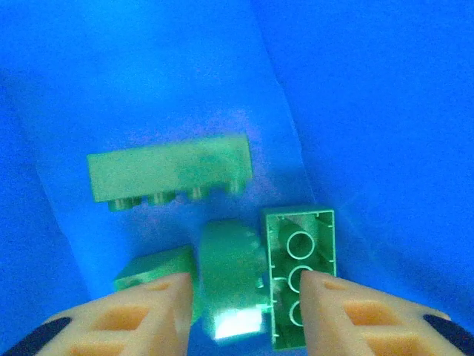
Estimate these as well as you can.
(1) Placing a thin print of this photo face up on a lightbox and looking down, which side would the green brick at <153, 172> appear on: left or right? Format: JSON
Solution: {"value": "left"}
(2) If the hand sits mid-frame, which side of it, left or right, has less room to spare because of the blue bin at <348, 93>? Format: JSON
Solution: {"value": "right"}
